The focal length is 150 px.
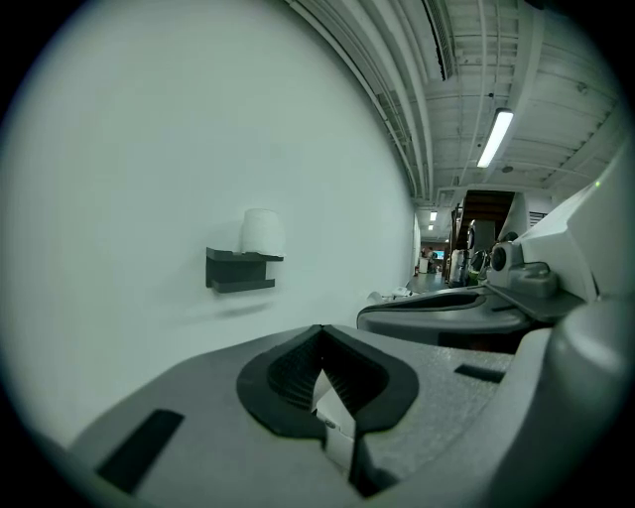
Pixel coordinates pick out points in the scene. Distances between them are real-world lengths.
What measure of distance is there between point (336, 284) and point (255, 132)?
742mm

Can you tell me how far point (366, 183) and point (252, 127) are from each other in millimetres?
893

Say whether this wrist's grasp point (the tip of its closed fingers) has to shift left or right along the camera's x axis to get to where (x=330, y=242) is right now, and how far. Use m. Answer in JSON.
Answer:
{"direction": "right", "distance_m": 0.050}

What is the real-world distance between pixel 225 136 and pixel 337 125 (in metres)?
0.69

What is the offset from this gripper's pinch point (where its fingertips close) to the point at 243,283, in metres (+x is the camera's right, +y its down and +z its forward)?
(-0.181, 0.016, 0.209)

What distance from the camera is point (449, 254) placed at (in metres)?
3.87

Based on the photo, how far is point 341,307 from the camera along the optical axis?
2.783 ft

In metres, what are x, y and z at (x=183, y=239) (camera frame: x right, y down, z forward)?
(-0.305, -0.030, 0.268)

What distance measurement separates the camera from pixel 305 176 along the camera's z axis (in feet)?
1.81

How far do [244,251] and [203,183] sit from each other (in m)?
0.20

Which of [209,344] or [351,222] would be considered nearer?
[209,344]

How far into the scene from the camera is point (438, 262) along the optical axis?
5324 mm

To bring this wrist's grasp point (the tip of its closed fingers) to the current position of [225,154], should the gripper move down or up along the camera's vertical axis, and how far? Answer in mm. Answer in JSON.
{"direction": "up", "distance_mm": 315}

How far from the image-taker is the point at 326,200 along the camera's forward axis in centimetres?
66.9

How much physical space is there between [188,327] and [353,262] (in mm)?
854

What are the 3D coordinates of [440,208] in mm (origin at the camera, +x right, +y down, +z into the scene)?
(3782, -1384, 3833)

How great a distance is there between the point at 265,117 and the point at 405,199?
2.81 m

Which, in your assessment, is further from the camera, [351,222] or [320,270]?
[351,222]

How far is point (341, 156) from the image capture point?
0.75 metres

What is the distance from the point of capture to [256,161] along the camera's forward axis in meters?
0.39

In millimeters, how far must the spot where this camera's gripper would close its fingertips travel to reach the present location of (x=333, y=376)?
40

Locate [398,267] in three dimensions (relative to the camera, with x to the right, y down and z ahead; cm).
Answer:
(124.1, 22.5, 217.5)

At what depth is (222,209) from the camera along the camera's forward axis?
0.34 meters

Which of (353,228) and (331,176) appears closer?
(331,176)

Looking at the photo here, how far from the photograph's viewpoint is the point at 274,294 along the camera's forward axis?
0.48m

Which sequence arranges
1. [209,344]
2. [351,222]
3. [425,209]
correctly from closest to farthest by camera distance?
[209,344]
[351,222]
[425,209]

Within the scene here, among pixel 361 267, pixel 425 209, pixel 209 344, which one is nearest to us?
pixel 209 344
